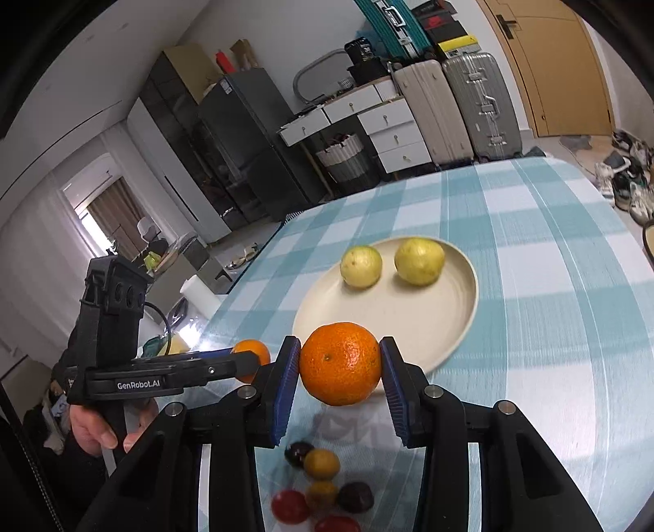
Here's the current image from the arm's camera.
Depth reading at the spot at (434, 97)? Answer in metres.
Answer: 1.10 m.
Measure the spot at (366, 490) to the spot at (157, 229), straight line. Answer in metres.
Answer: 4.18 m.
Please determine how far apart the spot at (269, 202) and the spot at (152, 325) are. Answer in metres.
Answer: 1.70 m.
Which is the far one, the spot at (366, 490) or the spot at (269, 202)?
Answer: The spot at (269, 202).
Now find how far the spot at (244, 295) is from the spot at (434, 97). Answer in metres.
Answer: 1.49 m.
How far off is the spot at (244, 295) from whoever took this picture? Answer in metres.
Answer: 0.46 m.
